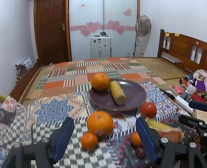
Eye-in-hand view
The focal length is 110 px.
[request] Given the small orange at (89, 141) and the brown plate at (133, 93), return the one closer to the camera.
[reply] The small orange.
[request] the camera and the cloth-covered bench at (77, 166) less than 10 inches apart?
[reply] Yes.
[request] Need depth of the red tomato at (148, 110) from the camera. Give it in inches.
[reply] 10.4 inches.
